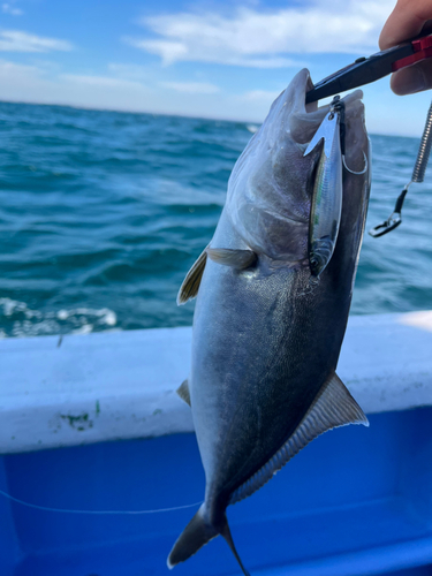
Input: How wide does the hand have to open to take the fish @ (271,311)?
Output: The real-world width of the fish @ (271,311) is close to 109 mm.
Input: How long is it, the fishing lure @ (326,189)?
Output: End to end, the fishing lure @ (326,189) spans about 106 mm.
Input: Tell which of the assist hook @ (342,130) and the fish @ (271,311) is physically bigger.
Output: Going by longest dimension, the larger of the fish @ (271,311) and the assist hook @ (342,130) is the fish.
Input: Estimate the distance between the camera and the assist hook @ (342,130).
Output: The assist hook @ (342,130) lies at roughly 384 mm from the camera.
